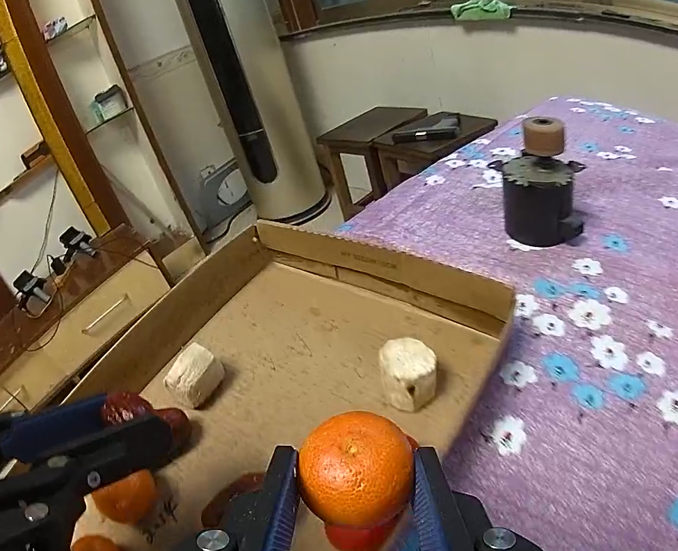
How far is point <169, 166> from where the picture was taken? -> 1.862 m
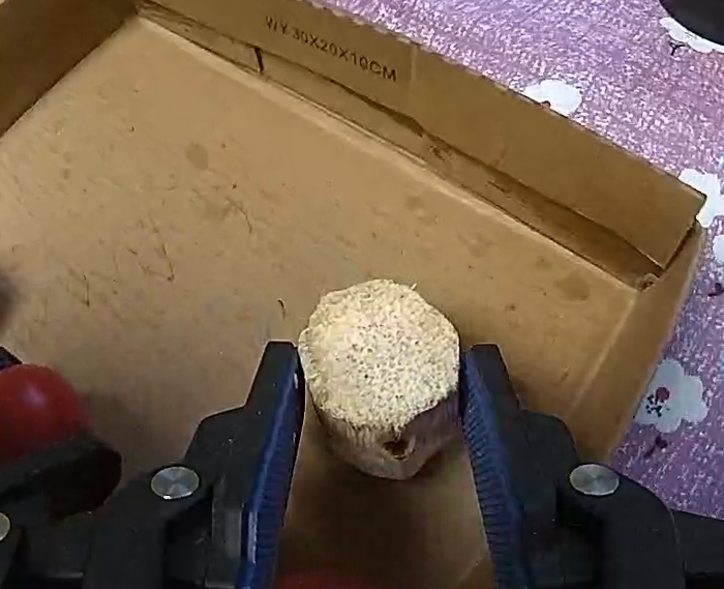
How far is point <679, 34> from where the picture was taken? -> 0.182 m
